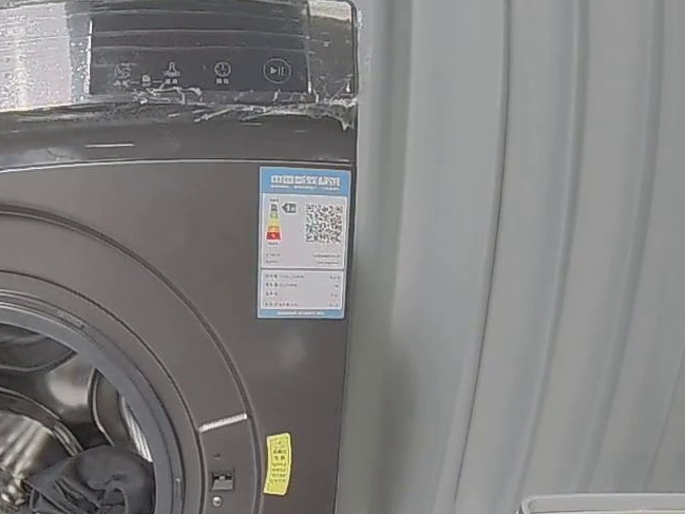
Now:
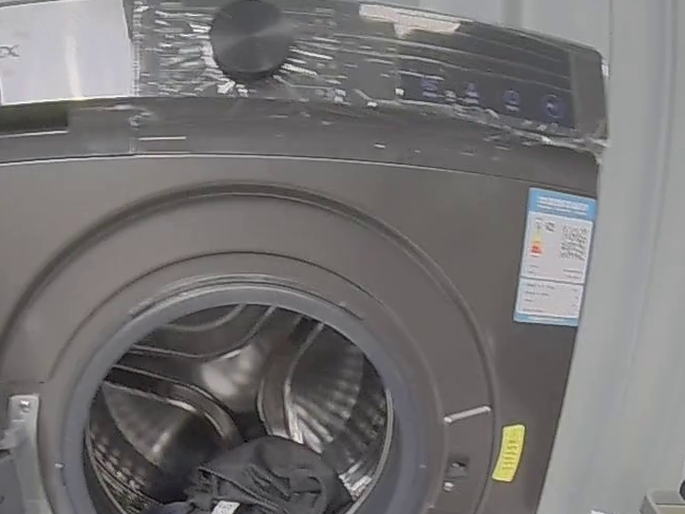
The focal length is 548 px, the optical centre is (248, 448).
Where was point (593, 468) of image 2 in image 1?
[510, 474]
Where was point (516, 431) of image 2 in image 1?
[282, 440]
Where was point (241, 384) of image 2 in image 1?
[88, 395]
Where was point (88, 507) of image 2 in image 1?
out of view
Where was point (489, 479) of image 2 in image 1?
[260, 493]
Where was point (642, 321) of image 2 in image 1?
[559, 314]
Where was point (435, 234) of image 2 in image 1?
[150, 233]
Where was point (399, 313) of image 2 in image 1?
[128, 320]
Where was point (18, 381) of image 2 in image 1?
out of view
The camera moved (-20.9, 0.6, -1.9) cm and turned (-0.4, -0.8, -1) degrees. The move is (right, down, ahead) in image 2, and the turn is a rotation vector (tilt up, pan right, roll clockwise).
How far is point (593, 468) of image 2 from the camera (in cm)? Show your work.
In image 1: (510, 474)
Lens distortion: too large to triangulate
Depth by eye: about 116.7 cm
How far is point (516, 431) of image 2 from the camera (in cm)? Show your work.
In image 1: (282, 440)
Lens distortion: too large to triangulate
Depth by eye: about 47.0 cm
